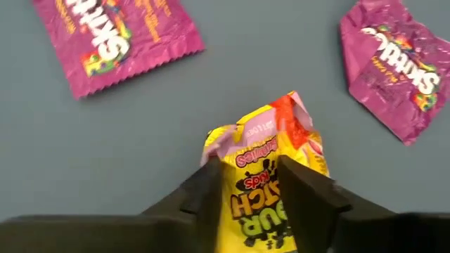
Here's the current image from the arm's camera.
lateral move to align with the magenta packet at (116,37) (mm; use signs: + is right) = -69
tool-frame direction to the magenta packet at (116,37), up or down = up
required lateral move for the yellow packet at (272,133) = right
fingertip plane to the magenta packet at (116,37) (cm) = 3.2
